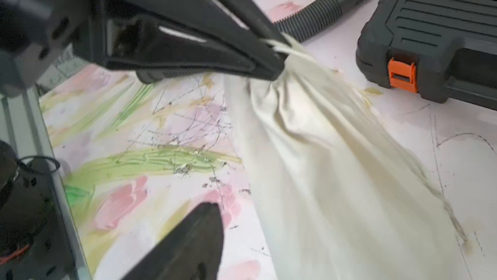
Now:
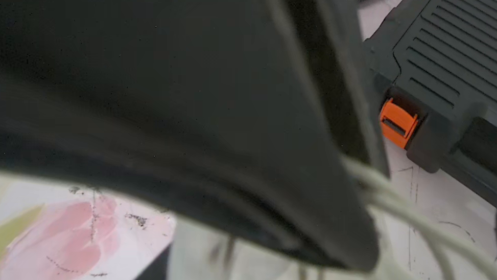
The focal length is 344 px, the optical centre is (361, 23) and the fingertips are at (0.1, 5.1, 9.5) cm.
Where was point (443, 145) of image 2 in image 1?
[438, 78]
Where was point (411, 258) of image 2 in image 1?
[438, 165]
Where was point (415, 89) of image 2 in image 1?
[406, 45]
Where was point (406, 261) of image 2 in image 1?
[435, 167]
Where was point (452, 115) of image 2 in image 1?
[437, 54]
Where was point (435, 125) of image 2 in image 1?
[426, 65]
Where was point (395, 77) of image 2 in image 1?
[389, 42]
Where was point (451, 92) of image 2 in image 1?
[434, 37]
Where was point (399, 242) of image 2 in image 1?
[425, 158]
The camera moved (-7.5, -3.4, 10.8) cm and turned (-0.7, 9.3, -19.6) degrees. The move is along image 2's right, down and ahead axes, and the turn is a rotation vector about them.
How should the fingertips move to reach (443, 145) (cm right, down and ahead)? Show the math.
In image 1: (438, 78)
Lens distortion: small
Corrected for the turn = (438, 78) rotated by (0.7, -9.3, 19.6) degrees = (360, 86)
Shift in x = 360 − 443 = -83 px
Pixels from centre = 360 − 361 = -1 px
Depth = (focal length × move right − pixels from centre × move ahead) ÷ shift = (344 × (-7.5) − (-1) × 10.8) ÷ (-83) = (-2580 − (-10.8)) ÷ (-83) = -2569.2 ÷ (-83) = 31.0 cm
Right of the camera ≈ 7.4 cm
Down from the camera ≈ 10.2 cm
Offset = (right, down, depth) − fingertips = (7.4, 10.2, 31.0) − (0.1, 5.1, 9.5) = (7.3, 5.1, 21.5) cm
Between the fingers? no
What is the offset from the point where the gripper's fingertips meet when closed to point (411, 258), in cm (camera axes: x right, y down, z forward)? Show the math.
In image 1: (438, 165)
Lens distortion: small
Corrected for the turn = (438, 165) rotated by (0.7, -9.3, 19.6) degrees = (332, 167)
Shift in y = 167 − 258 = -91 px
Pixels from centre = 167 − 23 = 144 px
Depth = (focal length × move down − pixels from centre × move ahead) ÷ shift = (344 × (-3.4) − 144 × 10.8) ÷ (-91) = (-1169.6 − 1555.2) ÷ (-91) = -2724.8 ÷ (-91) = 29.9 cm
Right of the camera ≈ 4.4 cm
Down from the camera ≈ 19.1 cm
Offset = (right, down, depth) − fingertips = (4.4, 19.1, 29.9) − (0.1, 5.1, 9.5) = (4.3, 14.0, 20.4) cm
Between the fingers? no
